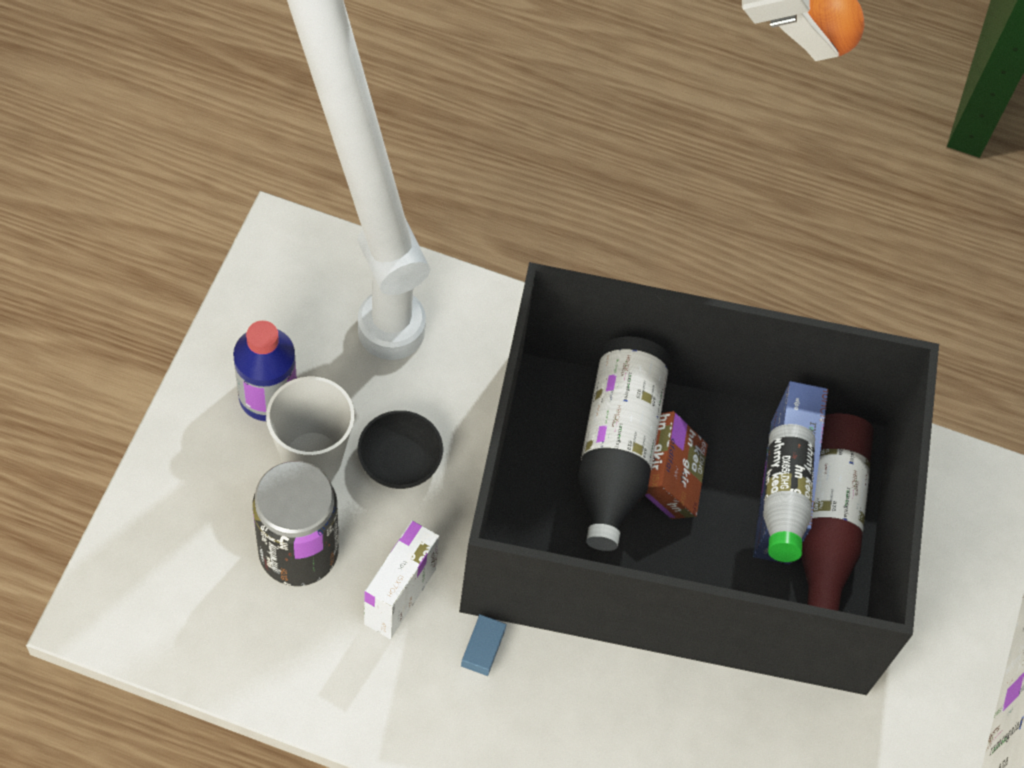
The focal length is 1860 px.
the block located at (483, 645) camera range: 1.76 m
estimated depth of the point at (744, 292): 2.82 m
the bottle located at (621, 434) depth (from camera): 1.77 m
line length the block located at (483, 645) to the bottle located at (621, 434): 0.24 m
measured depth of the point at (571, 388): 1.92 m
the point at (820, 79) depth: 3.02 m
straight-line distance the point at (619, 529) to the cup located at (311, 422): 0.32 m
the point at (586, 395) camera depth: 1.91 m
